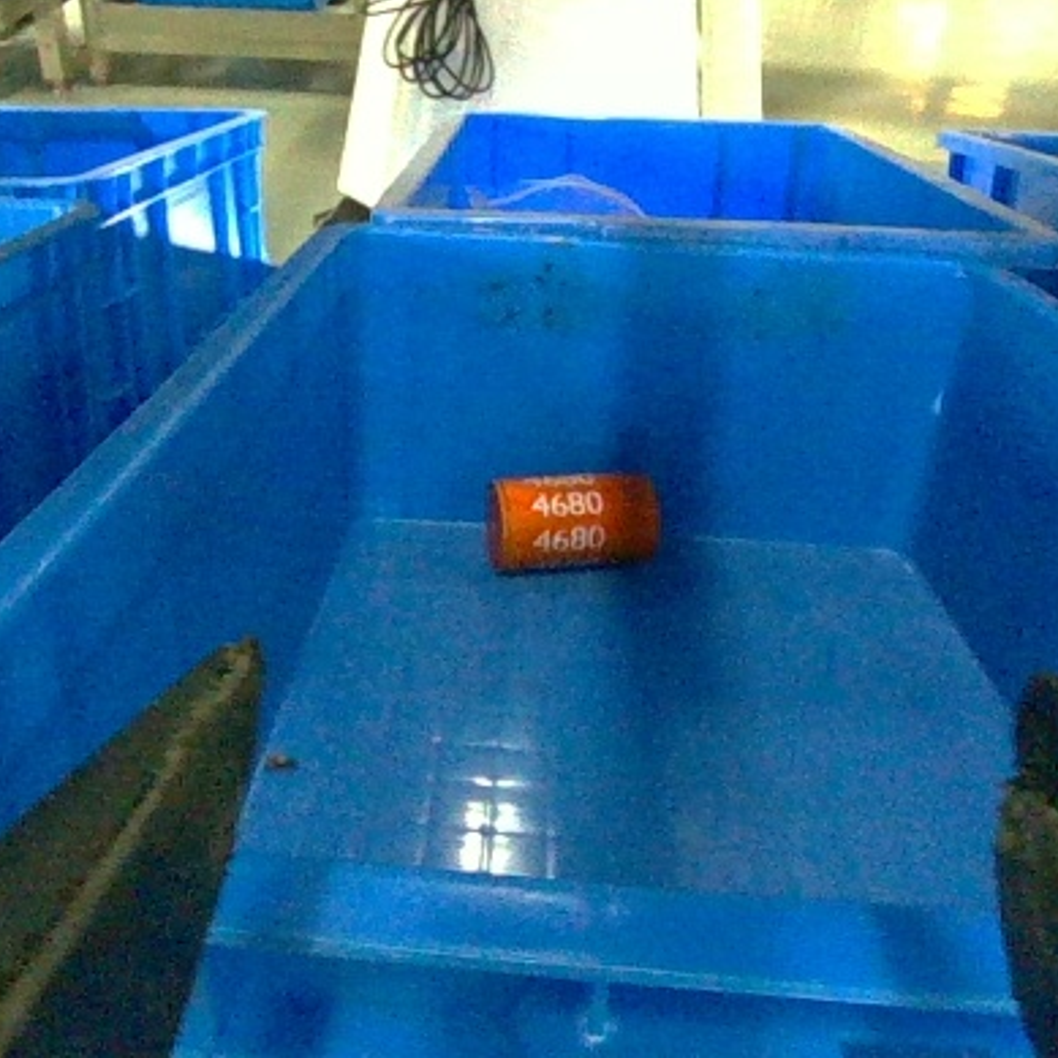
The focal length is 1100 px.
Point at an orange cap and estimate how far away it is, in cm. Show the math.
Location: (575, 520)
Edges: (491, 527), (660, 517)
Span in pixels = sqrt((660 - 491)^2 + (527 - 517)^2) = 169 px
Actual span ≈ 8.5 cm
Distance from the camera = focal length * actual span / span in pixels = 1100 * 8.5 / 169 = 55.3 cm
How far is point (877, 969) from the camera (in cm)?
13.5
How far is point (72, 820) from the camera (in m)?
0.076
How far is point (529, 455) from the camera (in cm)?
56.3
